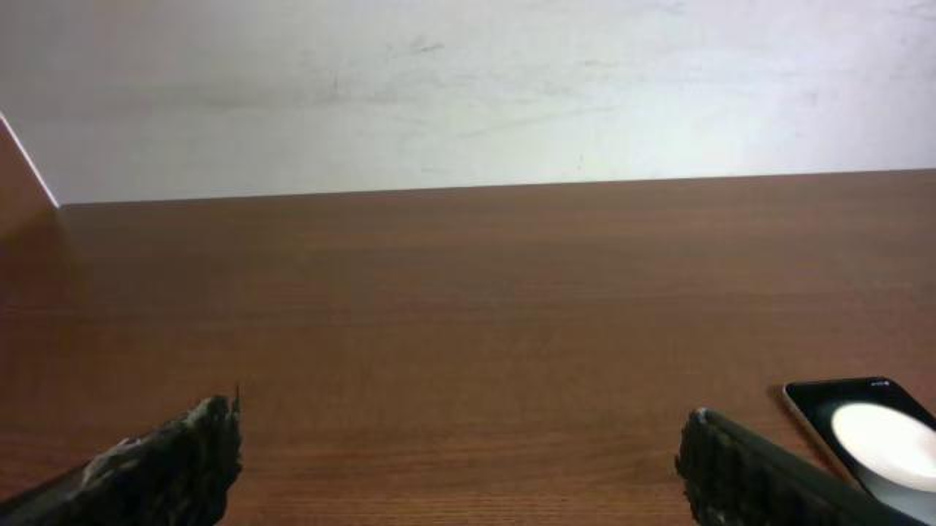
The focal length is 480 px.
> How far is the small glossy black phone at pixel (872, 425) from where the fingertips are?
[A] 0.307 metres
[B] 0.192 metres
A
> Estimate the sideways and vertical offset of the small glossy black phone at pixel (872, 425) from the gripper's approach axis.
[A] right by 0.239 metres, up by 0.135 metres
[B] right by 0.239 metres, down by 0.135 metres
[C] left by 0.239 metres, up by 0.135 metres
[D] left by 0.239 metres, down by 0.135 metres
B
